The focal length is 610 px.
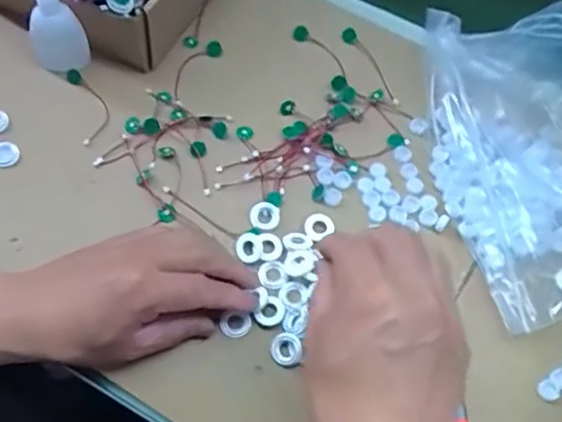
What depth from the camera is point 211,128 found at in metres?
0.53

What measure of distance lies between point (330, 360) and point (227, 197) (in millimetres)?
230

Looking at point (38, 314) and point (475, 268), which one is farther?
point (475, 268)

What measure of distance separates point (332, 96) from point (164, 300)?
26.0 cm

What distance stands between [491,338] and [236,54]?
1.258 ft

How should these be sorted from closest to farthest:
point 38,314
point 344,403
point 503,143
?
1. point 344,403
2. point 38,314
3. point 503,143

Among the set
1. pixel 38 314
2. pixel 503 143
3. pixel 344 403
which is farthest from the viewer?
pixel 503 143

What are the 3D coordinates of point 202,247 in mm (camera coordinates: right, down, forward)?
(-55, 25, 420)

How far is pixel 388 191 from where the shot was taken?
0.51m

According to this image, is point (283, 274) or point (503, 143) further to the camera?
point (503, 143)

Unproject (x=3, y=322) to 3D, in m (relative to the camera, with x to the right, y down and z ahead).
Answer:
(-0.177, 0.071, 0.377)

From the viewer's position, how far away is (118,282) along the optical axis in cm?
38.3

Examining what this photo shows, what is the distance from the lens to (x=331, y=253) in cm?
36.1

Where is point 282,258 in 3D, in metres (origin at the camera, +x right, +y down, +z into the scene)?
(0.001, 0.037, 0.469)

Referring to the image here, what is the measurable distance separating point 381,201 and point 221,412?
212mm

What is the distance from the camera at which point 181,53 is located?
549 mm

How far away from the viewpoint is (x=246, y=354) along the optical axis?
0.43 metres

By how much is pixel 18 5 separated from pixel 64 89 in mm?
85

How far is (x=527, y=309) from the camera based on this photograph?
45.4cm

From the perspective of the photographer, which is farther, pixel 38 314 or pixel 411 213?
pixel 411 213

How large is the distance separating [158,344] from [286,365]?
3.64 inches

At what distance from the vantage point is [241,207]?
495 millimetres

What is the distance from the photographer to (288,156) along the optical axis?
516mm
